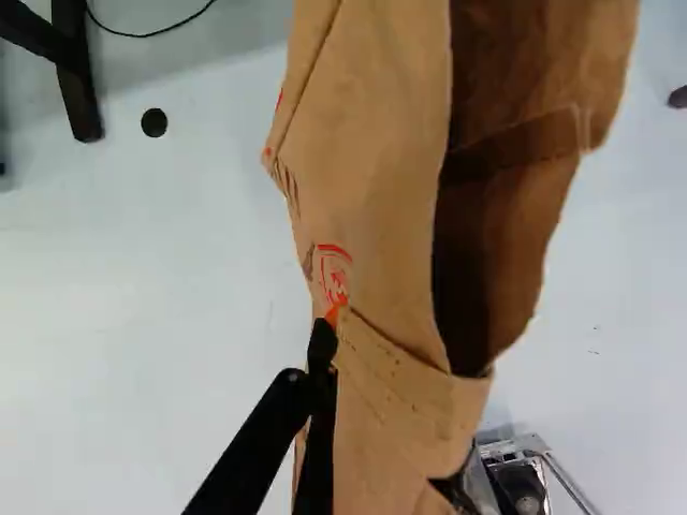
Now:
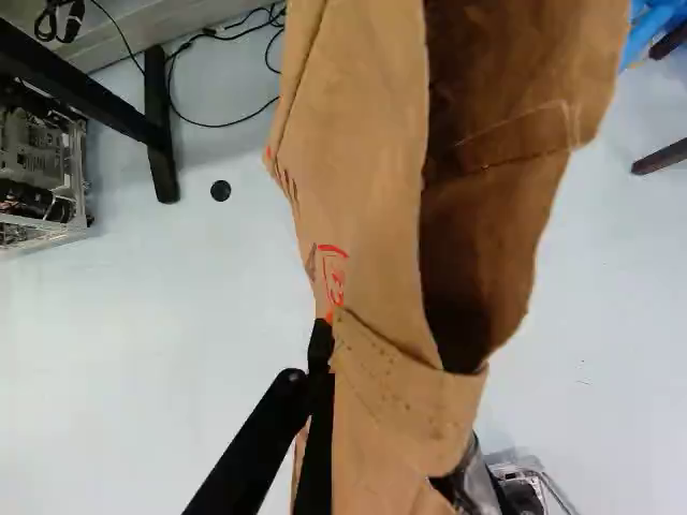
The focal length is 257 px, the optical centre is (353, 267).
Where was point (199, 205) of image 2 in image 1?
[128, 143]
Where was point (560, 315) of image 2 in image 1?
[574, 277]
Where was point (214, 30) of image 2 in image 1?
out of view
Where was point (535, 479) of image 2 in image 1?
[536, 459]
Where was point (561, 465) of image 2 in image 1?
[562, 439]
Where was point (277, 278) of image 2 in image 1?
[235, 237]
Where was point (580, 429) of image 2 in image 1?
[584, 402]
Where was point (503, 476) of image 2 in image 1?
[501, 457]
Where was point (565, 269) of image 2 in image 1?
[584, 223]
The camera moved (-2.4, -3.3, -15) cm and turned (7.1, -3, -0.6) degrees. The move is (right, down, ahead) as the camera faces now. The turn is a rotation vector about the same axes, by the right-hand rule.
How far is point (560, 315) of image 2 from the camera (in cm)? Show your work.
Match in image 1: (574, 277)
Lens distortion: small
With the camera's turn undone = (574, 277) rotated by (-7.1, 3, 0.6) degrees = (602, 313)
Shift in x = 602 - 560 = 42 px
Pixels from centre = 602 - 353 = 249 px
Depth = (focal length * move right - pixels from centre * move ahead) / shift = (257 * (-2.4) - 249 * (-15)) / 42 = (-616.8 - (-3735)) / 42 = 3118.2 / 42 = 74.2 cm
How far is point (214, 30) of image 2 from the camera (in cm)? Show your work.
Match in image 1: out of view, so can't triangulate
Estimated depth: about 91.9 cm
